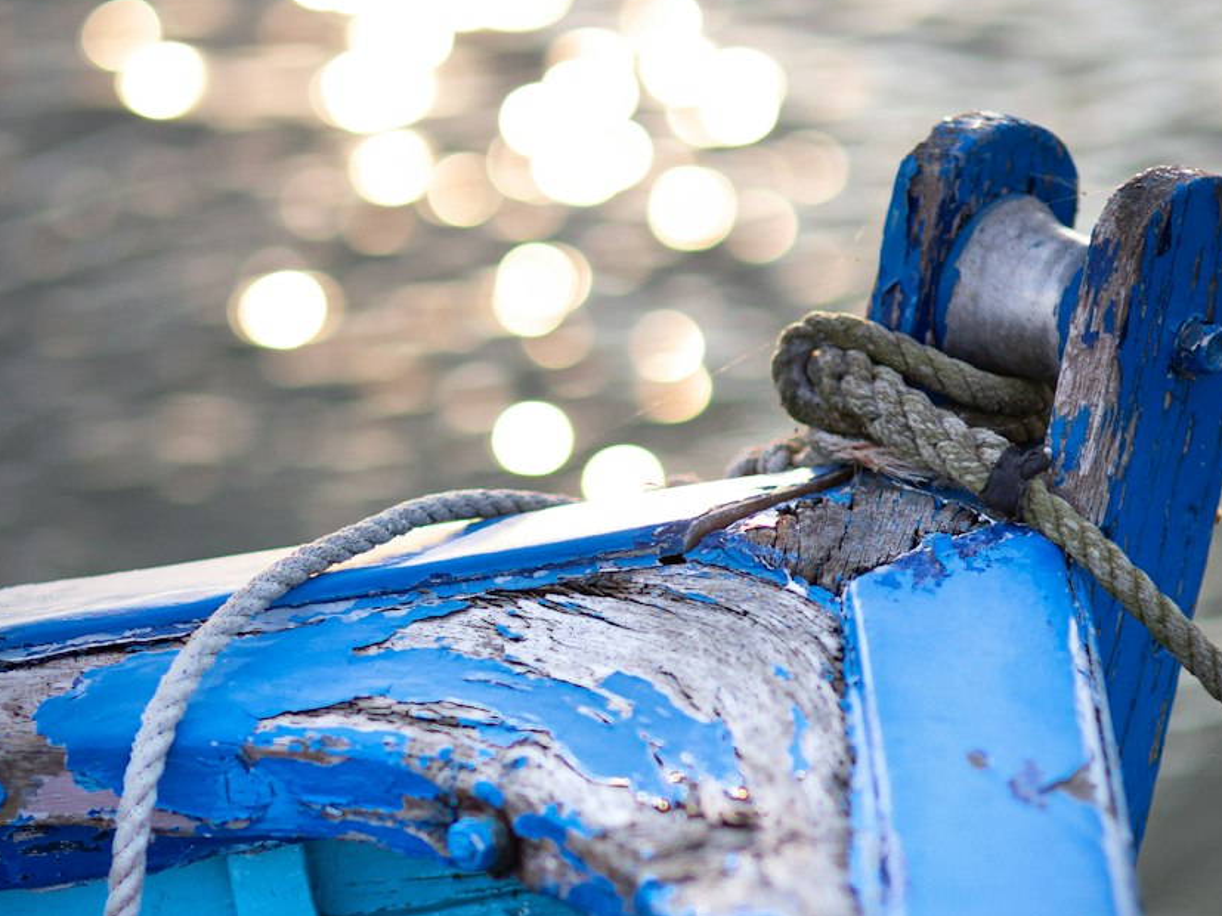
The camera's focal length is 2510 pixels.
camera range to the blue painted plank at 1153,415: 100.0cm
line length pixel 992,305 to the blue painted plank at 1153,415: 10.3cm
nearer to lens (pixel 411,749 / pixel 992,305): pixel 411,749
pixel 1015,770 z-depth: 84.5cm
distance camera to pixel 983,866: 80.8cm
pixel 411,749 to pixel 1015,770 dist: 22.6cm
